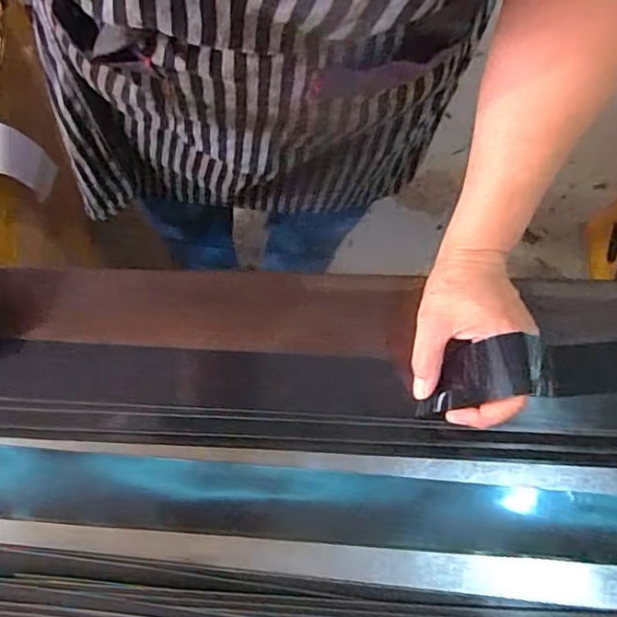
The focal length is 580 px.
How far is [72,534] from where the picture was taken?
40.8 centimetres

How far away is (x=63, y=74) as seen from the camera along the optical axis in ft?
1.784

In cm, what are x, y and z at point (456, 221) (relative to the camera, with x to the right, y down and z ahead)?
(10.1, -6.0, 45.5)

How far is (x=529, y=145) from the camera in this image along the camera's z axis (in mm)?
422

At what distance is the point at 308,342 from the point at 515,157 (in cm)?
19.1

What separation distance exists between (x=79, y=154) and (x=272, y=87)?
31.6cm

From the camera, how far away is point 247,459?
0.457 m

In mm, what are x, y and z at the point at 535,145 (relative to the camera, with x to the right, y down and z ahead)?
(141, -103, 422)

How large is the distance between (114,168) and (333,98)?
342mm

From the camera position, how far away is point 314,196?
0.770 m

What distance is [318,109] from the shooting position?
46.3 centimetres

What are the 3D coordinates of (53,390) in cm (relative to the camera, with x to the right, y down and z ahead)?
(-34.9, 11.4, 72.7)

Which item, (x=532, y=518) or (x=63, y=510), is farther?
(x=532, y=518)

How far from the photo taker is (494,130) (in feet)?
1.407

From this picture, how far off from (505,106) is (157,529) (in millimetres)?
392

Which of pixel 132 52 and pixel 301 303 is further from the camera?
pixel 301 303

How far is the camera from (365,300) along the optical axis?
1.573 feet

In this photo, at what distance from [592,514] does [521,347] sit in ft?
0.463

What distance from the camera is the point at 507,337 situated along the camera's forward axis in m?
0.422

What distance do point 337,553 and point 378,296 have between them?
0.685ft
